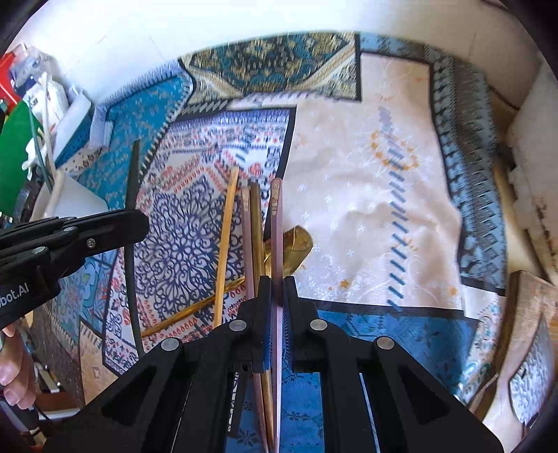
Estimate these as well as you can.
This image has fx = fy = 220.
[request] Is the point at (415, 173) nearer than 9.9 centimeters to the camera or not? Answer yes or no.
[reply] No.
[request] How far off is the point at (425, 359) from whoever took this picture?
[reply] About 11.1 centimeters.
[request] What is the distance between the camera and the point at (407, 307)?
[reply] Around 13.0 centimeters.
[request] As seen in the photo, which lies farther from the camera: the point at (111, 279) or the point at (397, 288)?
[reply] The point at (111, 279).
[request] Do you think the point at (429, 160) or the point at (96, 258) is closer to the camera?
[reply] It looks like the point at (429, 160) is nearer.
